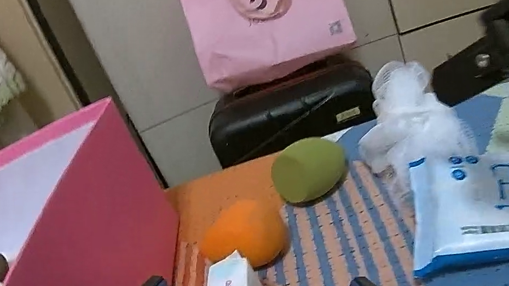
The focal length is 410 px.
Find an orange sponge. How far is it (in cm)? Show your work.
Location: (249, 227)
Edges: (209, 227), (288, 239)
Size in the image = √((288 - 209)² + (239 - 227)²) = 80 px
Physical size ≈ 4.6 cm
Depth = focal length × physical size / size in the image = 410 × 4.6 / 80 = 23.6 cm
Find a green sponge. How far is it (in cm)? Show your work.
Location: (312, 165)
Edges: (275, 186), (344, 151)
Size in the image = √((344 - 275)² + (186 - 151)²) = 77 px
Physical size ≈ 5.3 cm
Depth = focal length × physical size / size in the image = 410 × 5.3 / 77 = 28.2 cm
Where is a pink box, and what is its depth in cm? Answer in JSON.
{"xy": [73, 198], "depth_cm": 17.2}
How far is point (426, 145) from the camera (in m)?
0.230
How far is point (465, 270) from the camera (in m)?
0.180
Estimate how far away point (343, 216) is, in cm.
24.9
